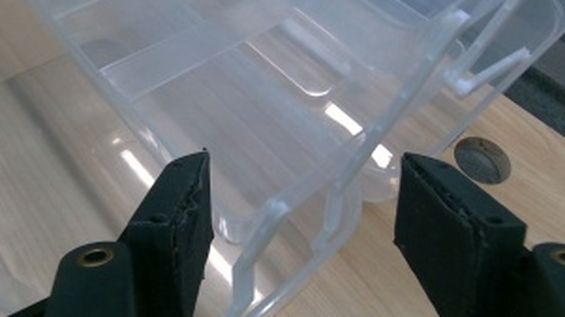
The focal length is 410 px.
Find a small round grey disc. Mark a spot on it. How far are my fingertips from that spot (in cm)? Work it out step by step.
Where the fingertips would meet: at (301, 181), depth ≈ 11.2 cm
Small round grey disc: at (481, 160), depth ≈ 35.7 cm
Forward = object depth − fingertip depth = 35.7 − 11.2 = 24.5 cm
Right of the fingertips ≈ 17.7 cm
Down from the fingertips ≈ -0.4 cm
Straight-line distance = √(forward² + right² + down²) = √(24.5² + 17.7² + (-0.4)²) = 30.2 cm
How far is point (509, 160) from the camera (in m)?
0.36
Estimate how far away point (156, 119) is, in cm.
34.5
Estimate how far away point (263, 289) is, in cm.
27.9
